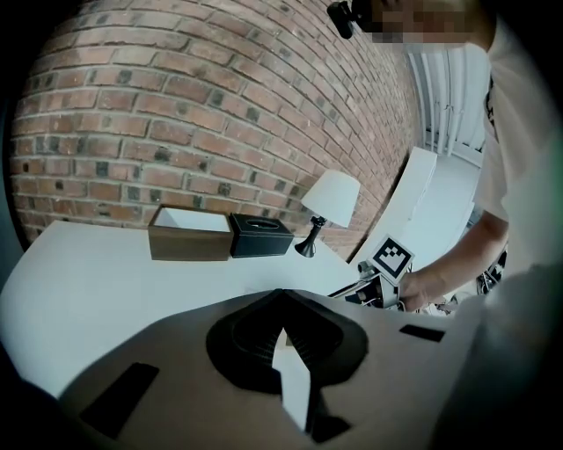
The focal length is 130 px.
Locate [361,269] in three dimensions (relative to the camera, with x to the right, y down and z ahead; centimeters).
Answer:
(14.9, 8.5, 22.0)

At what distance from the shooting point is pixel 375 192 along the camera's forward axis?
0.967 metres

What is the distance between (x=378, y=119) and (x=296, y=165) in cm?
65.0

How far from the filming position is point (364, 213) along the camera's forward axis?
103.8cm

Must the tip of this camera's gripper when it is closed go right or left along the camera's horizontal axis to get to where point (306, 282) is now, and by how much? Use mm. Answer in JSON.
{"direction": "right", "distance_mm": 74}

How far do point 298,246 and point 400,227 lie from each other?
1157mm

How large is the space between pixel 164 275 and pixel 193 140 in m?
0.331

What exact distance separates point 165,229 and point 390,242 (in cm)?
42.3

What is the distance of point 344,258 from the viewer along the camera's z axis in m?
1.369

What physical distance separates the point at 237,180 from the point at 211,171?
8.1 centimetres

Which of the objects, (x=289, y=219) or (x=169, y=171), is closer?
(x=169, y=171)

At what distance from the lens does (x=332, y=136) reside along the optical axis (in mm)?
472

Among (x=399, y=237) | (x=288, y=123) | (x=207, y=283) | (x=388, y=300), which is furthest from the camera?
(x=399, y=237)

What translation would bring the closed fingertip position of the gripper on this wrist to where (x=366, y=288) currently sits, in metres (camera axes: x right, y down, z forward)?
(0.125, 0.048, 0.065)

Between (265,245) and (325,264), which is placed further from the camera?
(325,264)

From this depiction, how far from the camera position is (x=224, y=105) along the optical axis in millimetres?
257

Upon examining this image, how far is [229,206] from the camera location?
1.371 ft

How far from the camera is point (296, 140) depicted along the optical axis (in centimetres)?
41.2

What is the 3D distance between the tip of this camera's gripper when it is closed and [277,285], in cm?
27.3

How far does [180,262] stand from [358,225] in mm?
1254

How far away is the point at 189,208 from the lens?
0.347 meters

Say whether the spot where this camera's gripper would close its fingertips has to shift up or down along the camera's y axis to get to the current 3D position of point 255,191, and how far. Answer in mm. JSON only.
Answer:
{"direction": "up", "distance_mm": 165}

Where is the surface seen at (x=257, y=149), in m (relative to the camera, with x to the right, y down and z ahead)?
(-0.073, -0.225, 0.368)

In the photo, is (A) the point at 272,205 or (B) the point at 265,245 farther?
(A) the point at 272,205

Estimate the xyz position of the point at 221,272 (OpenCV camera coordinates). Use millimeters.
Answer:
(-154, 123, 312)

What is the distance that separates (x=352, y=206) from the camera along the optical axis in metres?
0.459

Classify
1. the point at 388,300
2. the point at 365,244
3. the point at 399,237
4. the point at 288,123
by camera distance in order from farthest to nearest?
the point at 365,244 > the point at 399,237 > the point at 288,123 > the point at 388,300
